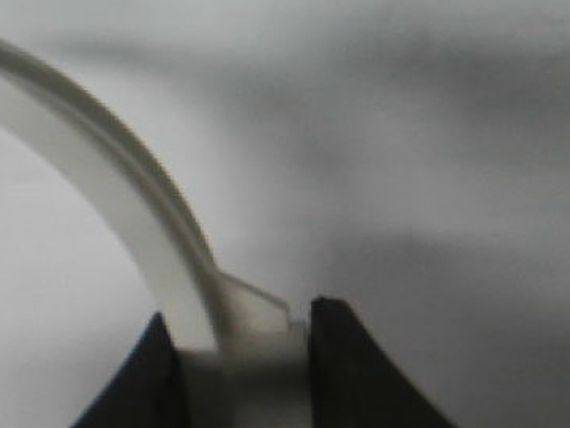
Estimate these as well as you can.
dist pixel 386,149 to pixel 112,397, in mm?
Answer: roughly 107mm
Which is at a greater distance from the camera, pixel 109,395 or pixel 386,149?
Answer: pixel 386,149
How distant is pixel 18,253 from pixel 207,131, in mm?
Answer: roughly 53mm
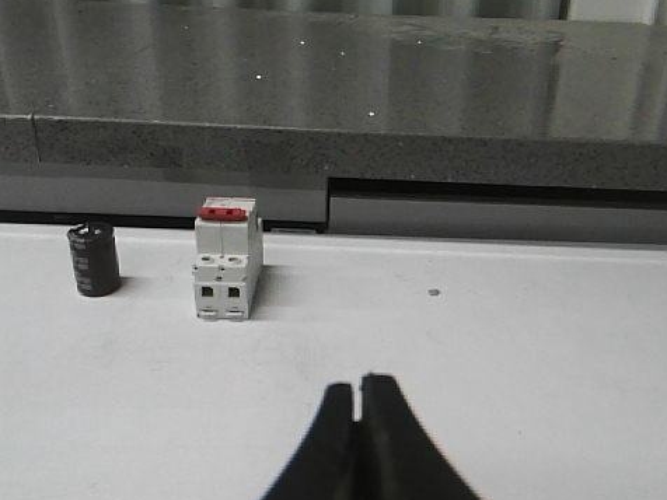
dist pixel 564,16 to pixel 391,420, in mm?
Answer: roughly 1059mm
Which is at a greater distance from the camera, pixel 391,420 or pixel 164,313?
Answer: pixel 164,313
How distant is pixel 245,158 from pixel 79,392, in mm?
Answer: roughly 221mm
